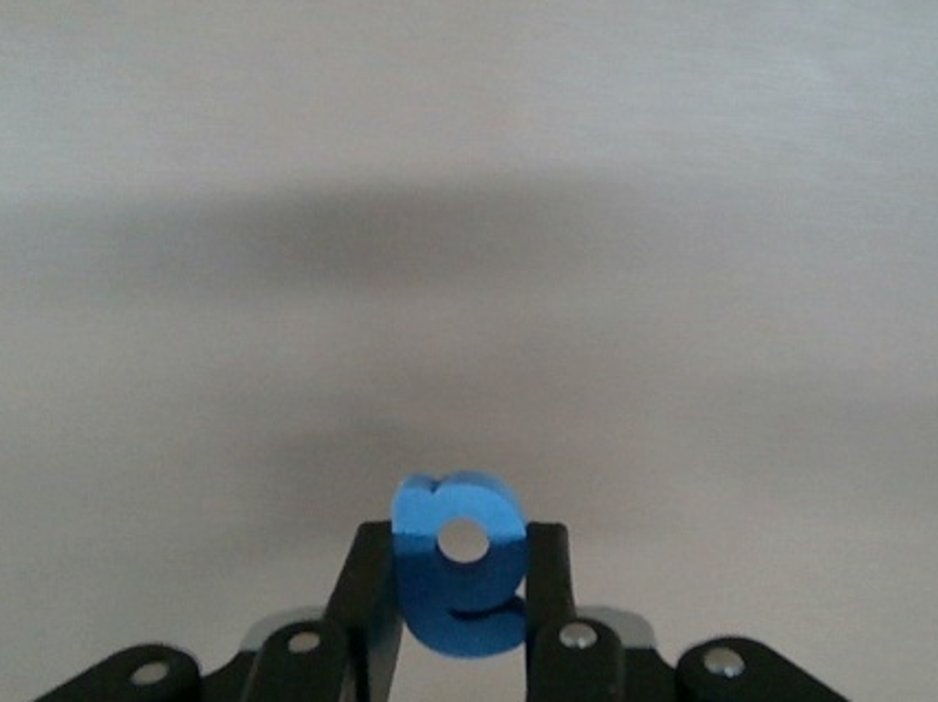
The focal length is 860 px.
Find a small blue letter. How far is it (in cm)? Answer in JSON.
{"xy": [461, 586], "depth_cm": 14.7}
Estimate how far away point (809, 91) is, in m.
0.231
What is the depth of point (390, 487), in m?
0.252
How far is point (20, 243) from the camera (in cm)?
25.0
